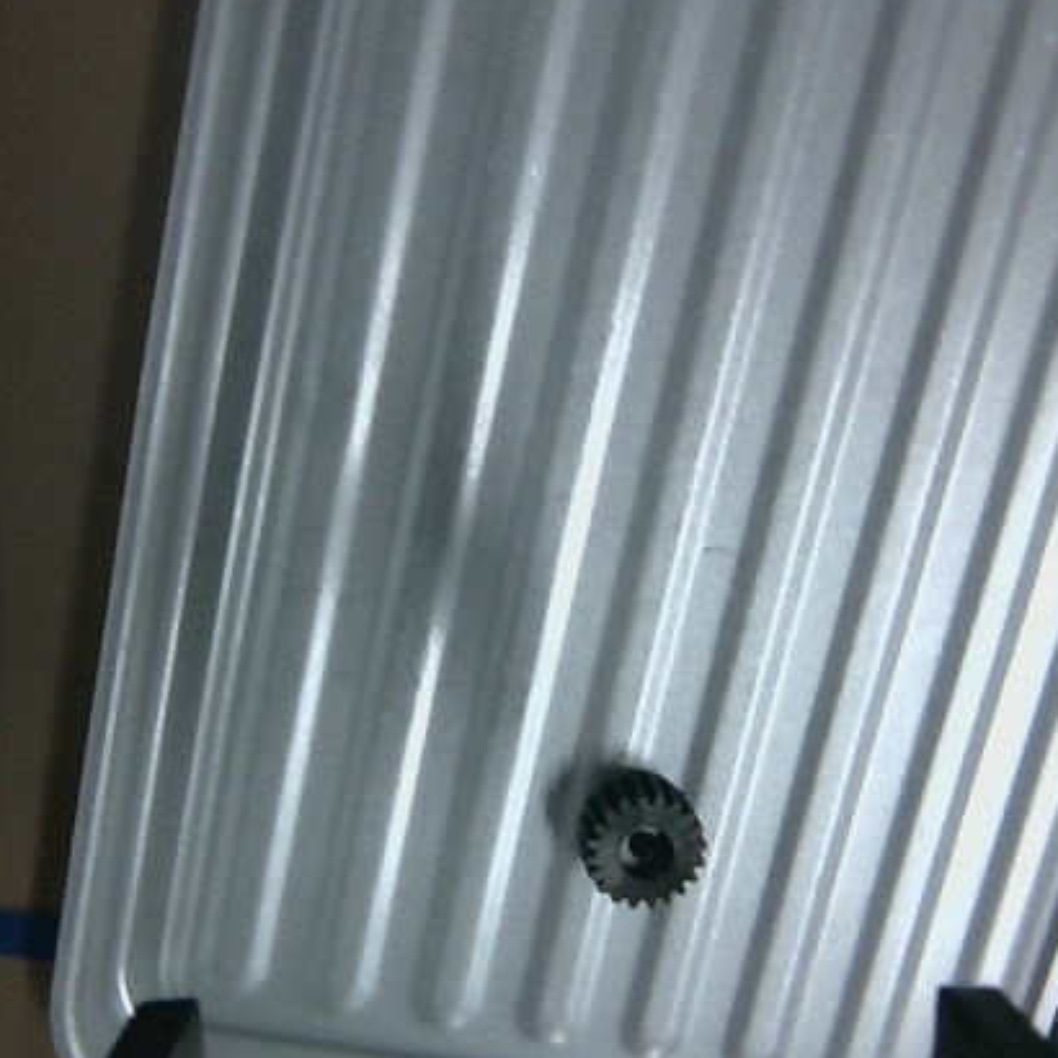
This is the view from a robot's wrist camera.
Could you tell me the width of the small black bearing gear at pixel (641, 832)? [cm] Answer in a sentence.
I'd say 2.1 centimeters.
